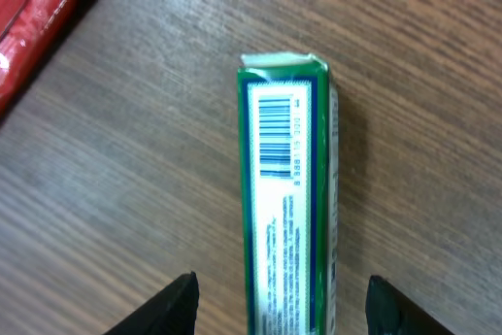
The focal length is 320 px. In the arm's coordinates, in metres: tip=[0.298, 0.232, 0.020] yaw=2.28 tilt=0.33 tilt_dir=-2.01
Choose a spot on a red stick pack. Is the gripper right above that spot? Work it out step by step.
Red stick pack: at (9, 39)
Spot straight below the gripper: (280, 289)
Error right in the picture ≈ -0.116 m
Error up in the picture ≈ 0.083 m
Picture right, in the arm's axes = (cos(yaw), sin(yaw)) = (cos(2.28), sin(2.28)) = (-0.651, 0.759)
Picture up, in the arm's axes = (-sin(yaw), cos(yaw)) = (-0.759, -0.651)
Move = error right * picture right + error up * picture up = -0.116 * (-0.651, 0.759) + 0.083 * (-0.759, -0.651) = (0.013, -0.142) m
Goal = tip + move = (0.298, 0.232) + (0.013, -0.142) = (0.311, 0.090) m
Distance to move = sqrt(0.013^2 + (-0.142)^2) = 0.143 m
Lined up (within 0.02 m)? 0.143 >= 0.02, so no
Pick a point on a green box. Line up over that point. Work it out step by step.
Green box: at (284, 214)
Spot straight below the gripper: (280, 289)
Error right in the picture ≈ 0.002 m
Error up in the picture ≈ 0.024 m
Picture right, in the arm's axes = (cos(yaw), sin(yaw)) = (cos(2.28), sin(2.28)) = (-0.651, 0.759)
Picture up, in the arm's axes = (-sin(yaw), cos(yaw)) = (-0.759, -0.651)
Move = error right * picture right + error up * picture up = 0.002 * (-0.651, 0.759) + 0.024 * (-0.759, -0.651) = (-0.020, -0.014) m
Goal = tip + move = (0.298, 0.232) + (-0.020, -0.014) = (0.278, 0.218) m
Distance to move = sqrt((-0.020)^2 + (-0.014)^2) = 0.024 m
Lined up already (within 0.02 m)? 0.024 >= 0.02, so no
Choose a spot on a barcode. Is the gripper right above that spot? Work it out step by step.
Barcode: at (277, 136)
Spot straight below the gripper: (280, 289)
Error right in the picture ≈ -0.001 m
Error up in the picture ≈ 0.045 m
Picture right, in the arm's axes = (cos(yaw), sin(yaw)) = (cos(2.28), sin(2.28)) = (-0.651, 0.759)
Picture up, in the arm's axes = (-sin(yaw), cos(yaw)) = (-0.759, -0.651)
Move = error right * picture right + error up * picture up = -0.001 * (-0.651, 0.759) + 0.045 * (-0.759, -0.651) = (-0.034, -0.030) m
Goal = tip + move = (0.298, 0.232) + (-0.034, -0.030) = (0.264, 0.202) m
Distance to move = sqrt((-0.034)^2 + (-0.030)^2) = 0.045 m
Lined up (within 0.02 m)? 0.045 >= 0.02, so no
